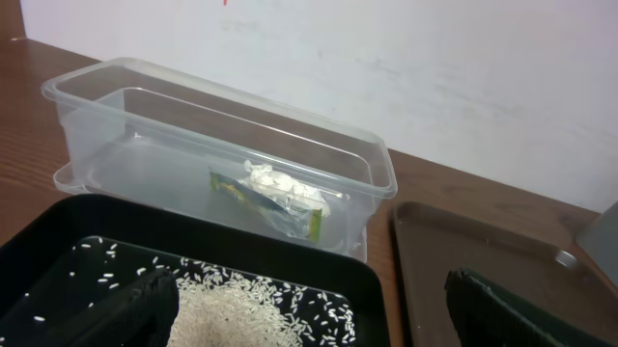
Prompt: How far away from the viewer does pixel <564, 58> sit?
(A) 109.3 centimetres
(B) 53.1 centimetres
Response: B

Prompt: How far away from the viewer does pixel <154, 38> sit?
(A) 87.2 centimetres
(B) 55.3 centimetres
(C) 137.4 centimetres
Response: B

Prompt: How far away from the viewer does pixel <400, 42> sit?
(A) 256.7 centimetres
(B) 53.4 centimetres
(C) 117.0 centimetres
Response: B

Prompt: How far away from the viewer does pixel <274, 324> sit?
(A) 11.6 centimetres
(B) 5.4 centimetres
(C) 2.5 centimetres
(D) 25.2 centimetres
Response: D

